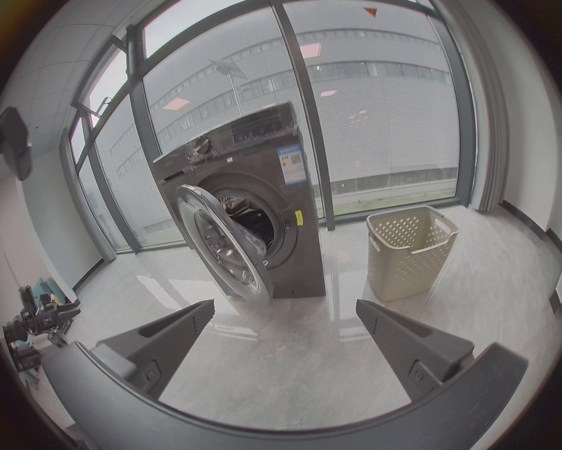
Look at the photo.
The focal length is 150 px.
Question: What's the as-the-crow-flies distance from pixel 229,179 to pixel 176,240, in inches?
Answer: roughly 70.7 inches

Question: Pixel 229,179 is how far from the camera, in inches?
Answer: roughly 19.0 inches

Question: Looking at this photo, what's the depth of pixel 244,98, in inches?
Answer: roughly 36.9 inches

Question: Can you tell how far pixel 198,228 is from the camera, in inches?
Answer: roughly 22.5 inches

Question: How far is pixel 281,341 from where the picture was taken, in inches?
Answer: roughly 22.7 inches

Question: How far is pixel 160,258 from where the picture was taken, in inches?
Answer: roughly 61.2 inches

